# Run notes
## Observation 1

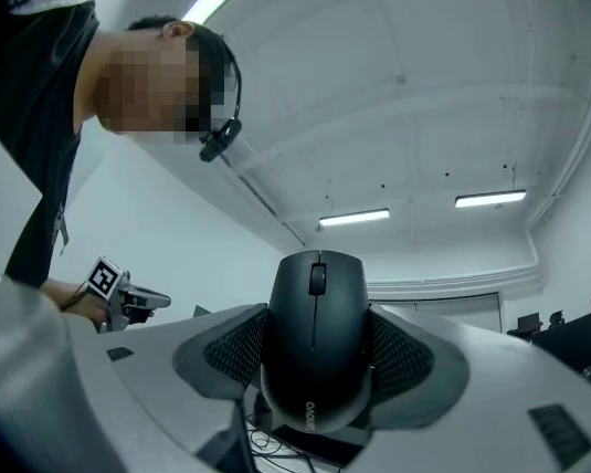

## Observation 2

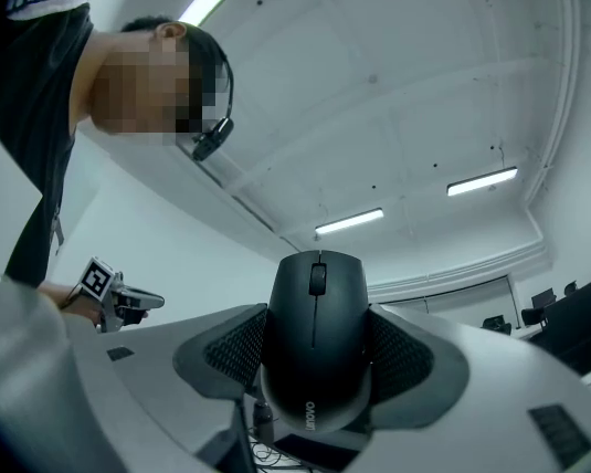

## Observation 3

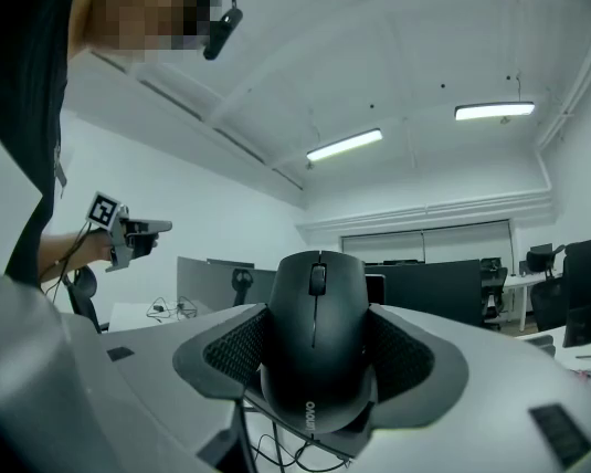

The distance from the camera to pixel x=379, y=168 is 3.15 m.
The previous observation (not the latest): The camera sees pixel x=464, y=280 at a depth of 2.16 m.
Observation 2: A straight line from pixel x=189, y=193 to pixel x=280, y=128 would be 1.83 m long.
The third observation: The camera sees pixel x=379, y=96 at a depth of 1.74 m.
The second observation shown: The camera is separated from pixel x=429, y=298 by 2.77 m.
